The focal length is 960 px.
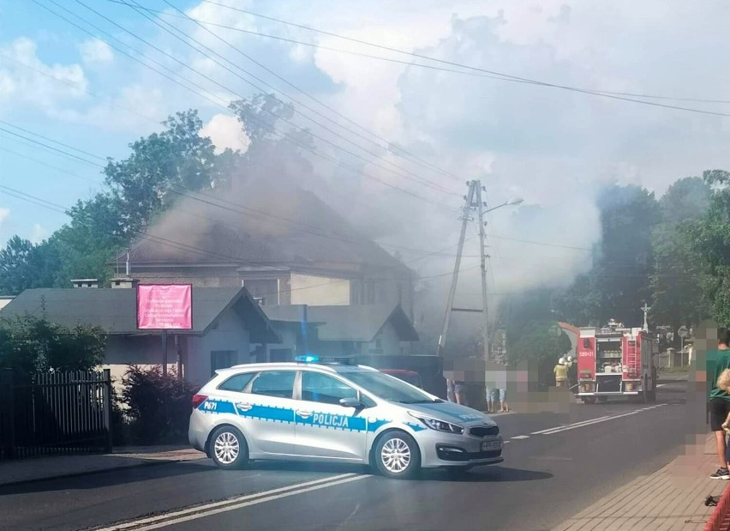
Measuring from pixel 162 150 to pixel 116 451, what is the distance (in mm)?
48971

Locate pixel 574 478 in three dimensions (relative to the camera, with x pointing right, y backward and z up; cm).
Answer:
(282, -1284, -286)

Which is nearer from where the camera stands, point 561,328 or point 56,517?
point 56,517

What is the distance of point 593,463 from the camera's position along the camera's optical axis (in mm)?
14688

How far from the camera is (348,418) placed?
1284 cm

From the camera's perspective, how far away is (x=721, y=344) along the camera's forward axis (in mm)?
11180

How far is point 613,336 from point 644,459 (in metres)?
23.6

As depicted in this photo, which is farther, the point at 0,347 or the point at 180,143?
the point at 180,143

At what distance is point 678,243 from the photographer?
49.4 meters

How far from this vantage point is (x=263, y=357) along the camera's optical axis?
1268 inches

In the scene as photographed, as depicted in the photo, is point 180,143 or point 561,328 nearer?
point 561,328

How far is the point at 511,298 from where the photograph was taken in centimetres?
4306

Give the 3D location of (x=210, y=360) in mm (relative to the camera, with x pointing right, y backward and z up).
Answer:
(-4644, -28688, -2856)

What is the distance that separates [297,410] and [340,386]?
27.2 inches

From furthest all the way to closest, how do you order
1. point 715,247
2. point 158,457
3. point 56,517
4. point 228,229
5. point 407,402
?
point 228,229, point 715,247, point 158,457, point 407,402, point 56,517

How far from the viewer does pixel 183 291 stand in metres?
22.3

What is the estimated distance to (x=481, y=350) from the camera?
42.9 metres

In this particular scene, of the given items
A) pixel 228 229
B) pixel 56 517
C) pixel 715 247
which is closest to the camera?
pixel 56 517

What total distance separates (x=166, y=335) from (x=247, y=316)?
5879 millimetres

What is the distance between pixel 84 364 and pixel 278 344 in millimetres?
13311

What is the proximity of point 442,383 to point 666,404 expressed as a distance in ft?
36.9

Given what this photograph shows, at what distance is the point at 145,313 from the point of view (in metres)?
22.5

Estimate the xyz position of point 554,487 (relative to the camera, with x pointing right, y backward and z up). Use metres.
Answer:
(2.35, -11.85, -2.75)
